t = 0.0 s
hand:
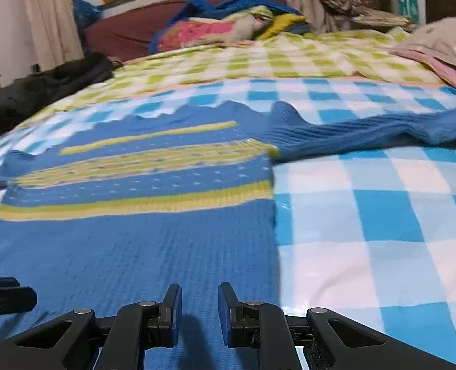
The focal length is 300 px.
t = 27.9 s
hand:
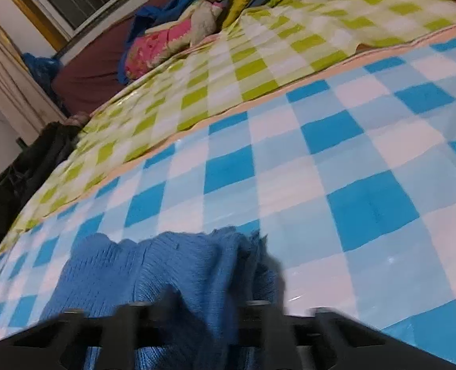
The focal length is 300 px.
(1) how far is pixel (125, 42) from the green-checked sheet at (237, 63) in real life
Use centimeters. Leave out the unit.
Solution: 150.8
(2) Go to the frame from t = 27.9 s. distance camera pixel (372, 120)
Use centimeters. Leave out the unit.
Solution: 26.2
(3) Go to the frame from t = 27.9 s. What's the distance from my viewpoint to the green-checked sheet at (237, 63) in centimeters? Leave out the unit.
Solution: 55.9
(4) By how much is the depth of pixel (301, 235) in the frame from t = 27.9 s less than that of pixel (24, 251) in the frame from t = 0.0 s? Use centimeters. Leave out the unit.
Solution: 3.2
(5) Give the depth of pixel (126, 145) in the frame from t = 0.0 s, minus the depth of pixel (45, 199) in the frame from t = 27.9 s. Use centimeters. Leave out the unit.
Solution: -25.0
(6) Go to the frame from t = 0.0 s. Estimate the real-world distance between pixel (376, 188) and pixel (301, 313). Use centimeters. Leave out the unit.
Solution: 14.6
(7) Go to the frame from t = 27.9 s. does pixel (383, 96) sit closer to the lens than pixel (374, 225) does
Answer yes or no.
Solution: No.
